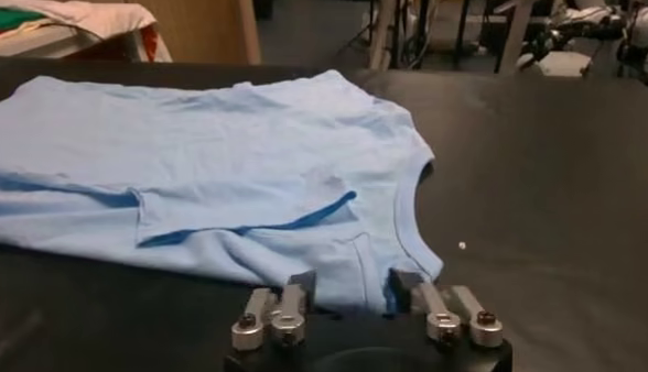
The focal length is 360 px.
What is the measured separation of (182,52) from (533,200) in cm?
195.9

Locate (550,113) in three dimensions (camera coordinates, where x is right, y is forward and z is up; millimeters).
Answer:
(282, 441, 90)

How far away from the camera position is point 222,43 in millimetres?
1951

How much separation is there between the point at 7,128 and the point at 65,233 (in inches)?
10.22

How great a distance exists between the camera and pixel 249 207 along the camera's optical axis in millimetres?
301

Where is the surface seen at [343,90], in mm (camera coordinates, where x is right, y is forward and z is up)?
(27, 506, 132)

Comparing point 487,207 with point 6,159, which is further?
point 6,159

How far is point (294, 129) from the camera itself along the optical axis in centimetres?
42.1

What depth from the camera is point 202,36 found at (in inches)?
74.68

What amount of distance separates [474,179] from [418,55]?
79.40 inches

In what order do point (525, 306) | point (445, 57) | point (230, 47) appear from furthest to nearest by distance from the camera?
1. point (445, 57)
2. point (230, 47)
3. point (525, 306)

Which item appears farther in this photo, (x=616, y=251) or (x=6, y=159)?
(x=6, y=159)

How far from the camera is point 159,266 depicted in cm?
25.8

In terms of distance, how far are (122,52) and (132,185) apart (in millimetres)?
1099

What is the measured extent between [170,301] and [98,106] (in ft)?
1.202

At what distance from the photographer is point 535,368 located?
0.627ft

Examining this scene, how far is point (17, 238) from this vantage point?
0.284 meters

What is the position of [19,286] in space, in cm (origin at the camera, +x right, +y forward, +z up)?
(-21.1, 25.5, -7.0)

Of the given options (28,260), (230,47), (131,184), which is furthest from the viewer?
(230,47)

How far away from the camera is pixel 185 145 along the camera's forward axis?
1.312 feet

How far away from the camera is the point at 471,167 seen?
0.352 meters

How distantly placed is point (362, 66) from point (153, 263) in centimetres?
318.2

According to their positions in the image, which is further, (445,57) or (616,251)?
(445,57)
